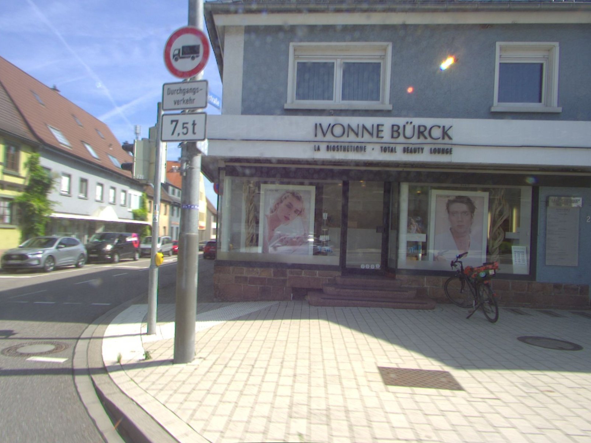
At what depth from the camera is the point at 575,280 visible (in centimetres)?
791

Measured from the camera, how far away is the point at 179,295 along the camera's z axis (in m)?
9.33

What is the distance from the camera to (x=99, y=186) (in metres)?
27.2

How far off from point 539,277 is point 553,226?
1069 mm

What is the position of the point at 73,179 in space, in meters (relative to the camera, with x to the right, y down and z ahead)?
(-13.49, -2.43, 21.44)

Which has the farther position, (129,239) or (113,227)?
(113,227)

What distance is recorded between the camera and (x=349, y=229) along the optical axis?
1063cm

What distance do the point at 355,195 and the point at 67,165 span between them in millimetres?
19848

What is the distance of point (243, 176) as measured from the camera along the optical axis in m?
8.25

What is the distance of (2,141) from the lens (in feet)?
56.7

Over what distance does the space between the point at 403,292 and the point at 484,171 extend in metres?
3.00

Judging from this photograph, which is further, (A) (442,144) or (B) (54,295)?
(B) (54,295)

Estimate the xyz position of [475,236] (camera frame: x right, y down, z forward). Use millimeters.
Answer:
(4171, 327, 8637)

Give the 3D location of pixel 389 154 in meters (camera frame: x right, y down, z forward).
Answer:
(1.82, -1.26, 7.15)

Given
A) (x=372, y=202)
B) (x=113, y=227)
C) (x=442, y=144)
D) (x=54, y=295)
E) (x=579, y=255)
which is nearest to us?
(x=442, y=144)

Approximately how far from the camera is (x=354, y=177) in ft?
26.5

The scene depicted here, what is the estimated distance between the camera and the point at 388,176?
26.3 ft

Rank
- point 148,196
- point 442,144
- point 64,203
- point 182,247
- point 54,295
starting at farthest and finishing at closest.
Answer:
point 148,196 → point 182,247 → point 64,203 → point 54,295 → point 442,144

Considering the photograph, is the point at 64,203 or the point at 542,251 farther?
the point at 64,203

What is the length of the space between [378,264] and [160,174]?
6.83 metres

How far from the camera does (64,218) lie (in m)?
21.1

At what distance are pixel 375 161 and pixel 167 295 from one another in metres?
6.13

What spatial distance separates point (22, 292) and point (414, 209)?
482 inches
